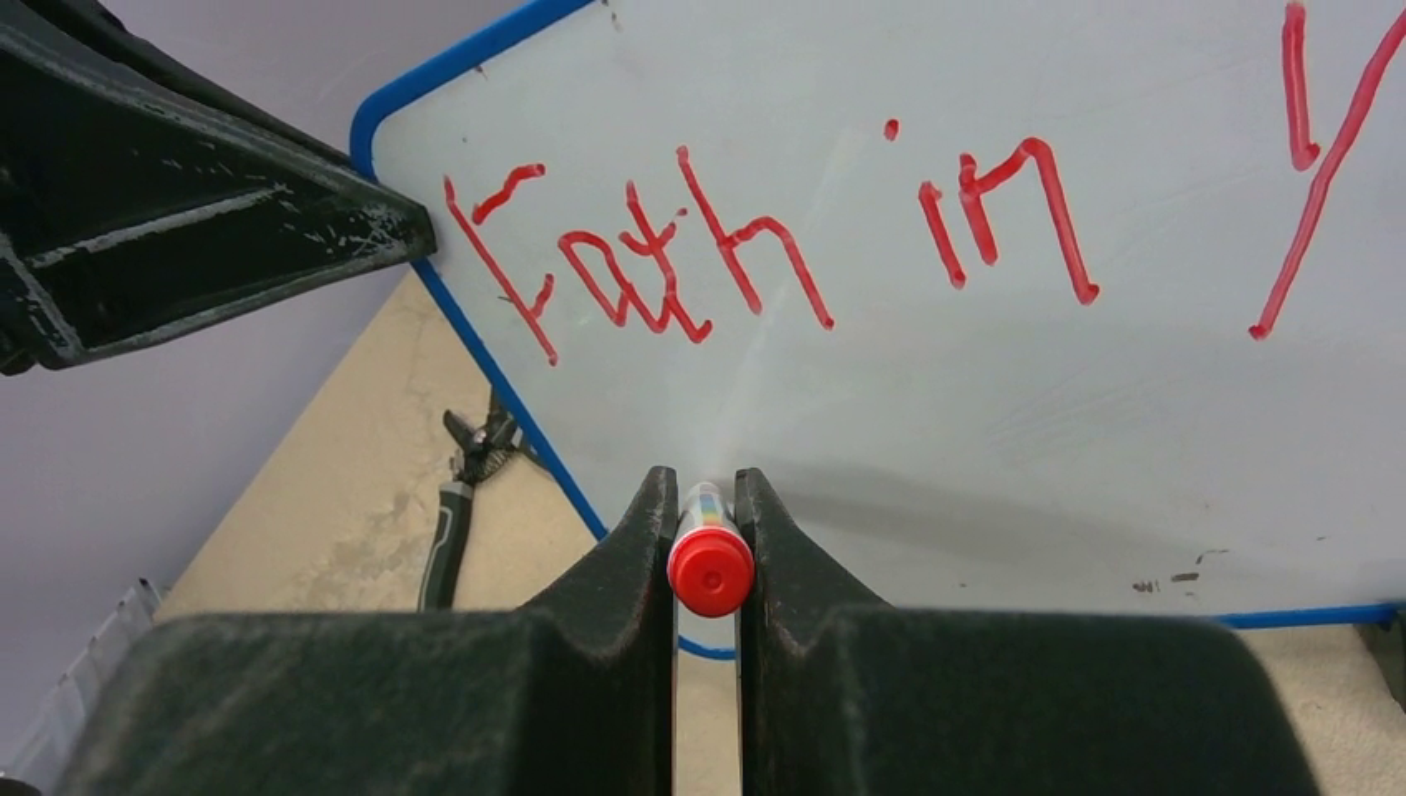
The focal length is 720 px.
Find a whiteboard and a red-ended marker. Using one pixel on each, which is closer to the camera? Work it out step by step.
Whiteboard: pixel (998, 232), depth ≈ 15.2 cm
Red-ended marker: pixel (710, 554), depth ≈ 9.5 cm
Comparison: 9.5 < 15.2
Closer to the camera: red-ended marker
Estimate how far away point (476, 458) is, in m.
0.410
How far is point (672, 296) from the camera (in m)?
0.181
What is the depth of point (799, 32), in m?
0.139
